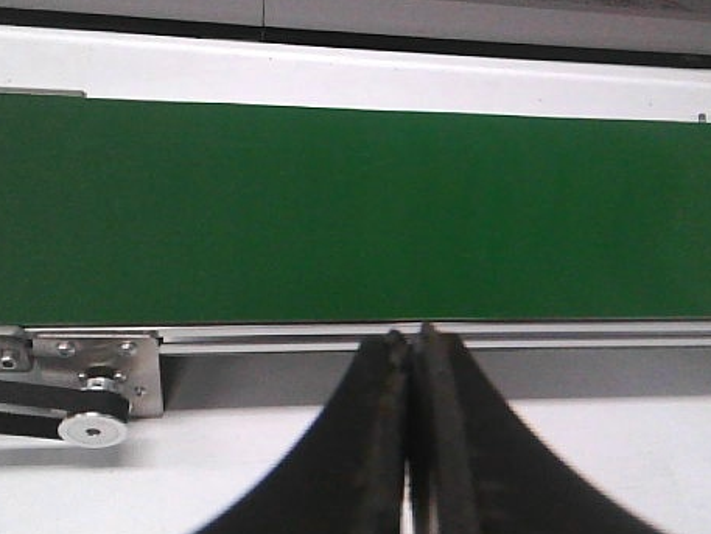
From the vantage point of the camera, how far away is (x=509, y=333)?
1.171 feet

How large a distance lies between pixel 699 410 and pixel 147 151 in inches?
12.79

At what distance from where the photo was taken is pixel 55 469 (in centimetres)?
36.5

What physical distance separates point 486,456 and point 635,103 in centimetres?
56.6

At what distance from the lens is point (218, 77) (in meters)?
0.556

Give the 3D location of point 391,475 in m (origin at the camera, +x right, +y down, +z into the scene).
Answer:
(0.004, 0.022, 0.081)

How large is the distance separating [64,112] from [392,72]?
0.843 feet

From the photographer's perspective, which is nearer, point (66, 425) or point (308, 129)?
point (66, 425)

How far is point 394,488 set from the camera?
8.0cm

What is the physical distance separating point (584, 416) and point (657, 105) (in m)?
0.300

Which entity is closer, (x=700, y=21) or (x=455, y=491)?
(x=455, y=491)

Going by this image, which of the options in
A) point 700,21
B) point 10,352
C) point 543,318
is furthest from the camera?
point 700,21

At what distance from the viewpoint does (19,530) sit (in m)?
0.346

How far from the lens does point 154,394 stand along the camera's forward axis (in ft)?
1.209

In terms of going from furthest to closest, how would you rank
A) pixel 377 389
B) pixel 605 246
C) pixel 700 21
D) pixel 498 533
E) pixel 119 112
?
1. pixel 700 21
2. pixel 119 112
3. pixel 605 246
4. pixel 377 389
5. pixel 498 533

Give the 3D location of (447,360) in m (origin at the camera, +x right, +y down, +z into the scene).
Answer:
(0.013, 0.013, 0.107)

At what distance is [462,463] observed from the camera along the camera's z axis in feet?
0.260

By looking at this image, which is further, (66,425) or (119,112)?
(119,112)

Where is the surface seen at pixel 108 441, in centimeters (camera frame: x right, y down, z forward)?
(-10.7, 7.5, 34.8)

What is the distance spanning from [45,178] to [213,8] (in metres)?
0.247

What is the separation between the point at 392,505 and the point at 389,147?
13.97 inches

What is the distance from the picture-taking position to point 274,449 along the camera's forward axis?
0.380 metres

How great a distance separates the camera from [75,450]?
1.217 feet
